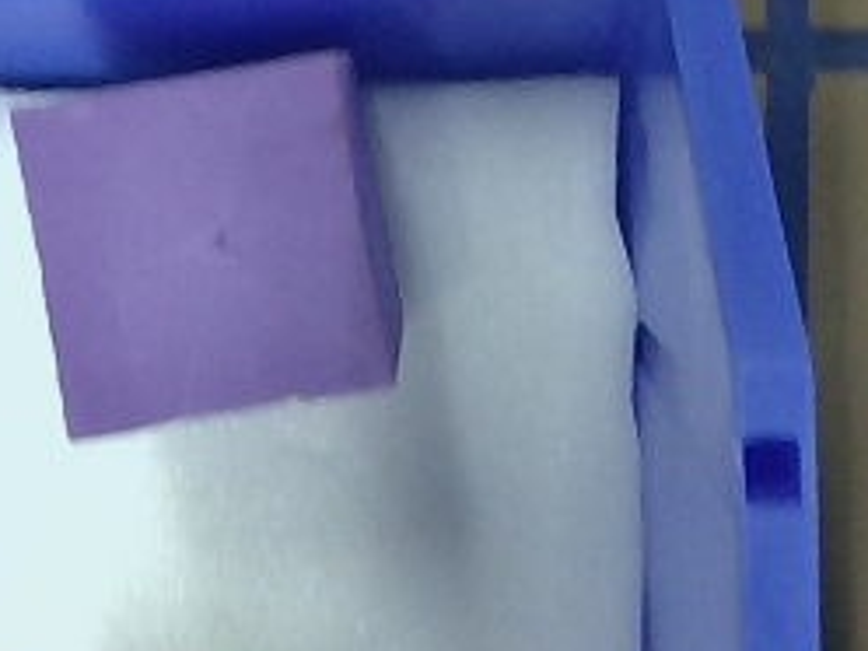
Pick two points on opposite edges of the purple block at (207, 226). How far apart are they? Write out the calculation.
Real span ≈ 6.0 cm
Edge pixels: (182, 78), (239, 406)
Span in the image = √((239 - 182)² + (406 - 78)²) = 333 px
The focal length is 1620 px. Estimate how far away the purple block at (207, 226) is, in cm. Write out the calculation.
Distance from the camera = focal length · real span / span in the image = 1620 · 6.0 / 333 = 29.2 cm
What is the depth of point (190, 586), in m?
0.324
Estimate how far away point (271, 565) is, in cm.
32.4
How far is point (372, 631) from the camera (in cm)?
32.4
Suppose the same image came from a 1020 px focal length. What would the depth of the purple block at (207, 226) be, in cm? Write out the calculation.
Distance from the camera = focal length · real span / span in the image = 1020 · 6.0 / 333 = 18.4 cm
